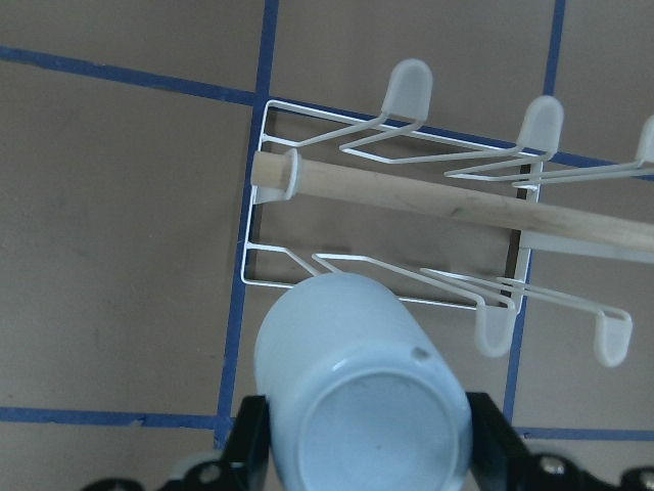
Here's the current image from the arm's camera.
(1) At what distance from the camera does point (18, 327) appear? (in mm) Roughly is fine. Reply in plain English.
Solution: Roughly 317 millimeters.
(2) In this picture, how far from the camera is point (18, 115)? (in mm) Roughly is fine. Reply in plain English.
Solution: It's roughly 310 millimeters from the lens.
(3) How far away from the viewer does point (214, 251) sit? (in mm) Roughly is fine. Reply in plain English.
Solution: Approximately 343 millimeters.
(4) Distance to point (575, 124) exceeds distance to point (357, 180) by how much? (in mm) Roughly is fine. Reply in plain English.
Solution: It's 216 millimeters farther away.
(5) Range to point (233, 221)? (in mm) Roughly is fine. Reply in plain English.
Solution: 345 millimeters.
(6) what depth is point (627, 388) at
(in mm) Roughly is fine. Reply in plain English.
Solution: Maybe 431 millimeters.
